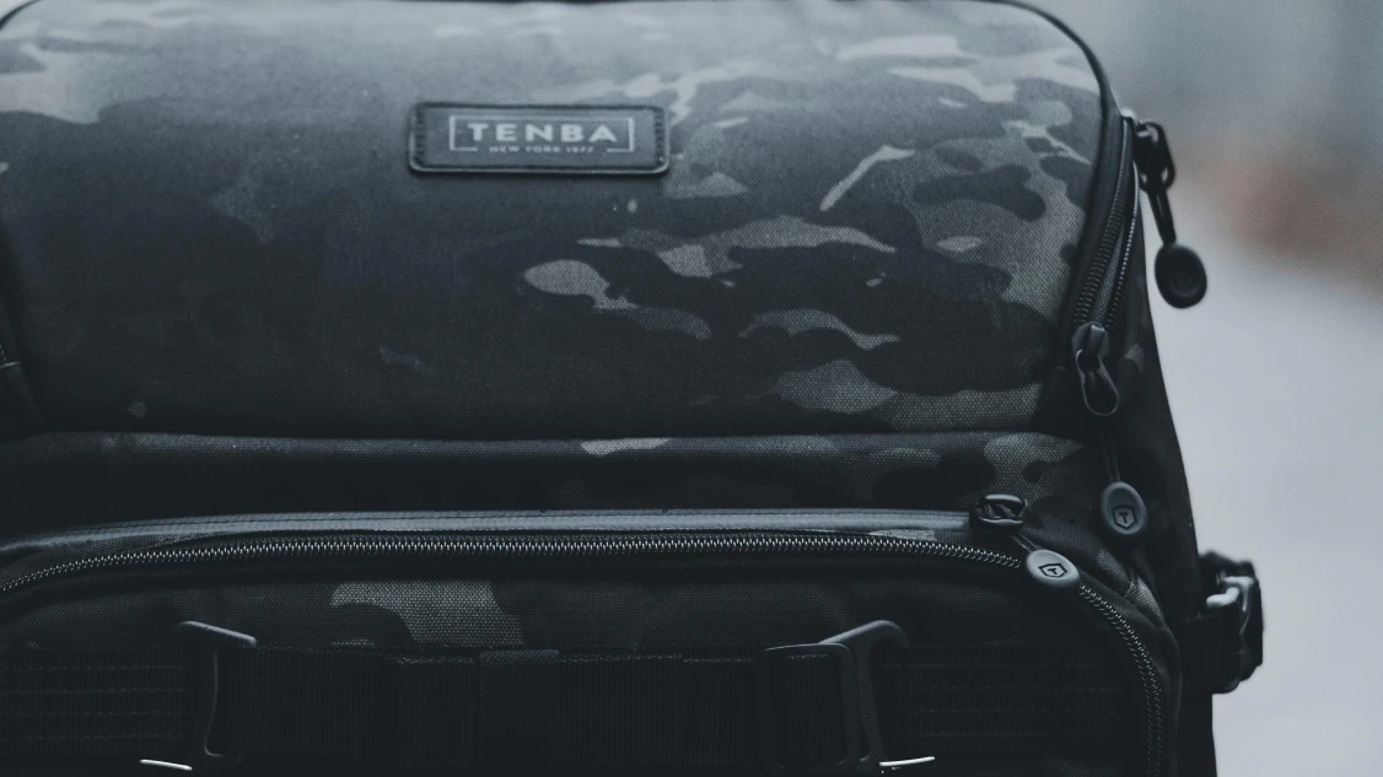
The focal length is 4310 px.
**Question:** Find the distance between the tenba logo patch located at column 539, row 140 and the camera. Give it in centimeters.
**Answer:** 102.6 cm

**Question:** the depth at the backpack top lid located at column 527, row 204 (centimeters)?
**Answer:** 101.6 cm

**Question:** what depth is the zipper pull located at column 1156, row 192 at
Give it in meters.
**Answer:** 1.032 m

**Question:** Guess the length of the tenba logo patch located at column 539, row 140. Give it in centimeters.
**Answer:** 6.2 cm

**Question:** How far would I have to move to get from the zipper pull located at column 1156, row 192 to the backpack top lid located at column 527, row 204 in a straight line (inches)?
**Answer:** 6.0 in

